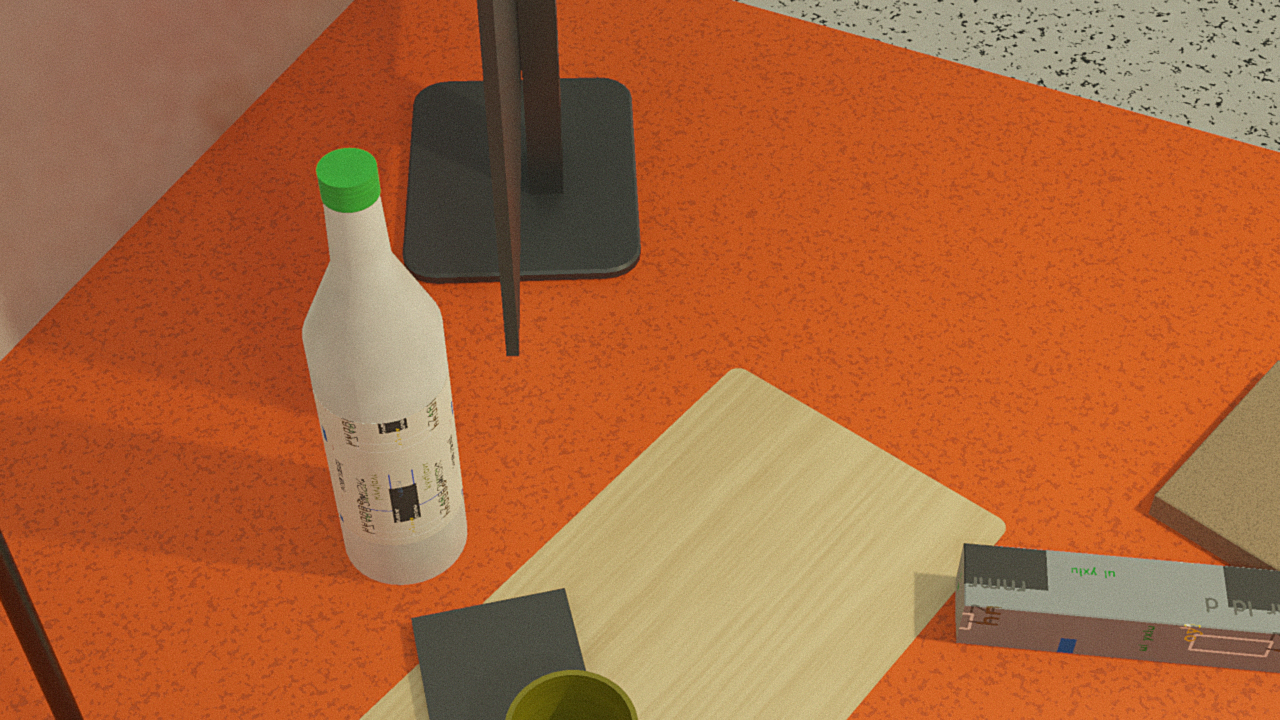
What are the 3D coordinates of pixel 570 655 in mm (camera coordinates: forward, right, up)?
(1029, -40, -172)

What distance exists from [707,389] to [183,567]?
1.168ft

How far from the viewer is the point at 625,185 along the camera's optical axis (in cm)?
130.5

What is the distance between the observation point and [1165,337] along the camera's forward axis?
1213mm

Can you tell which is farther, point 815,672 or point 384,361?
point 815,672

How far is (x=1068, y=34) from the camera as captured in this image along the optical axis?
8.184 feet

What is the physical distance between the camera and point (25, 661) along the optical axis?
103.6cm

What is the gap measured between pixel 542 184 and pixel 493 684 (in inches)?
16.49

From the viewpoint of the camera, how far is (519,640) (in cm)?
103.6

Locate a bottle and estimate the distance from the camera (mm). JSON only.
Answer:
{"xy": [382, 389], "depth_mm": 944}

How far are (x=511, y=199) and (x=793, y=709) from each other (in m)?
0.335

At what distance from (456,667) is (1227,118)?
5.548ft

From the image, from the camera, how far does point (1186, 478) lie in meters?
1.103

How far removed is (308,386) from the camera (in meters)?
1.183

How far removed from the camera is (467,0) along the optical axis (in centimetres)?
147.8

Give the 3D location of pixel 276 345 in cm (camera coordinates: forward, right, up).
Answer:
(120.9, -24.9, 1.0)

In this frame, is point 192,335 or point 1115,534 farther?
point 192,335

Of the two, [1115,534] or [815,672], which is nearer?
[815,672]
